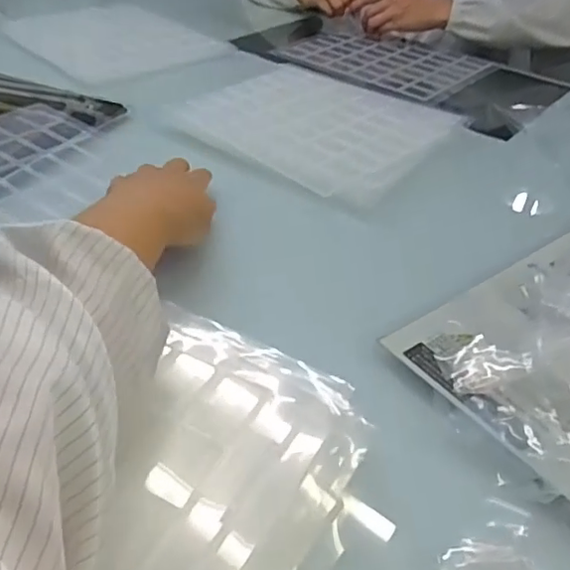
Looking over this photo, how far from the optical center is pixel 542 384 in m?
0.369

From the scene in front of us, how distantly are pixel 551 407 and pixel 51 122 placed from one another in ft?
1.855

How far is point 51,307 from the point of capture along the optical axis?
23.5cm

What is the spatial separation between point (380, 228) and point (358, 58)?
482 mm

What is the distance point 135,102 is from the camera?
0.710m

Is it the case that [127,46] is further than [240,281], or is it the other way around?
[127,46]

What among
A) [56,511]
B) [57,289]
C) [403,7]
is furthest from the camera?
[403,7]

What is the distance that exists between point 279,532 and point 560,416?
198mm

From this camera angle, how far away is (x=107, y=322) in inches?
9.99

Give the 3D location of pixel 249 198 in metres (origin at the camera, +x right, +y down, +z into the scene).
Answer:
(-0.034, -0.083, 0.553)

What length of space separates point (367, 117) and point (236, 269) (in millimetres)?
268

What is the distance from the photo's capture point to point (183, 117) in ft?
2.186

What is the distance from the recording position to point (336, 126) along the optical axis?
0.635 m

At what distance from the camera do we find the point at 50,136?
61.0 cm

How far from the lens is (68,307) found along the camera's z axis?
23.8 centimetres

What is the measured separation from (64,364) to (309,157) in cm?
41.6

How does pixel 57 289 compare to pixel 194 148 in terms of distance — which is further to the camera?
pixel 194 148

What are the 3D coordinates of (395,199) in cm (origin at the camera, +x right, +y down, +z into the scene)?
(10.5, -8.2, 54.9)

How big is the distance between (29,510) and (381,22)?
978 mm

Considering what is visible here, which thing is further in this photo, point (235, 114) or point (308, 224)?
point (235, 114)

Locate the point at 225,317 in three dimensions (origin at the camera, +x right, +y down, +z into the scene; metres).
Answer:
(-0.057, 0.031, 0.555)

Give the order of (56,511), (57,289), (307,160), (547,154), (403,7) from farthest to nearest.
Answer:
1. (403,7)
2. (547,154)
3. (307,160)
4. (57,289)
5. (56,511)

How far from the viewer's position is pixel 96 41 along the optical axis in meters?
1.013
